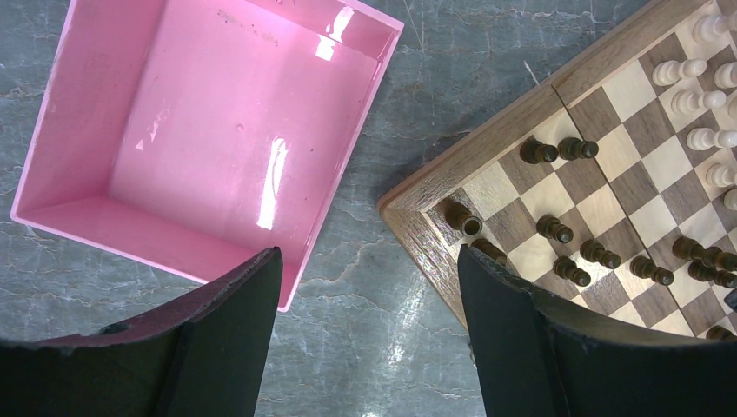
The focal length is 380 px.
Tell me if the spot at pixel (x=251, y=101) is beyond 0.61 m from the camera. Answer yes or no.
no

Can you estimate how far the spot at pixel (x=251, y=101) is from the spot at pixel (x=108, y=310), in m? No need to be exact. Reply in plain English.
The direct distance between the spot at pixel (x=108, y=310) and the spot at pixel (x=251, y=101) works out to 0.19 m.

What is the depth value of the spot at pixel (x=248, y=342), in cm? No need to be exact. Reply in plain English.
The spot at pixel (x=248, y=342) sits 11 cm from the camera.

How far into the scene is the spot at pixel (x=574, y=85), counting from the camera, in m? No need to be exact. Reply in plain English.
In this image, the depth of the spot at pixel (x=574, y=85) is roughly 0.25 m.

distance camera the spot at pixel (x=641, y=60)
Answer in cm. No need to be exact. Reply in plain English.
Along the camera's viewing axis, the spot at pixel (x=641, y=60) is 25 cm out.

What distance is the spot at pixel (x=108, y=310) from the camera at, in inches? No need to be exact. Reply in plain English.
The camera is separated from the spot at pixel (x=108, y=310) by 11 in.

